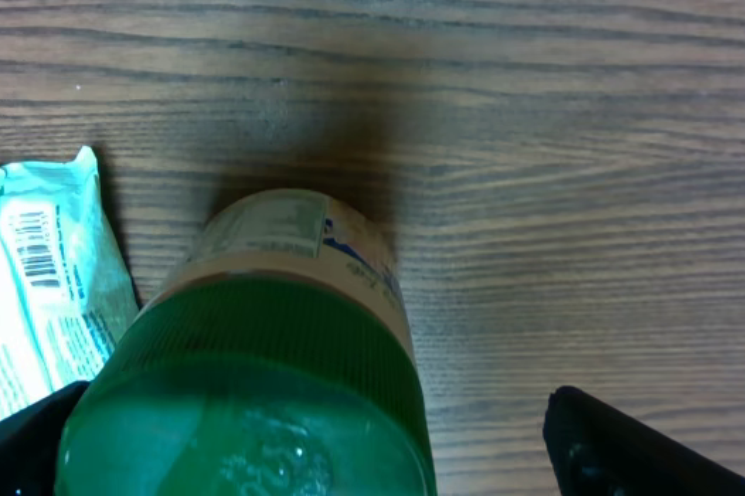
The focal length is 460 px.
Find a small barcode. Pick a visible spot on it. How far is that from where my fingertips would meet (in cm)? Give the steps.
Where the fingertips would meet: at (327, 407), depth ~ 9.5 cm
Small barcode: at (29, 224), depth ~ 13.4 cm
Ahead = object depth - fingertip depth = 13.4 - 9.5 = 3.9 cm
Right of the fingertips ~ -8.8 cm
Down from the fingertips ~ -3.9 cm
Straight-line distance = sqrt(ahead**2 + right**2 + down**2) = sqrt(3.9**2 + (-8.8)**2 + (-3.9)**2) = 10.4 cm
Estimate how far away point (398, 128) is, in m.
0.135
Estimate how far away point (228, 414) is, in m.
0.065
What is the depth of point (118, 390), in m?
0.067
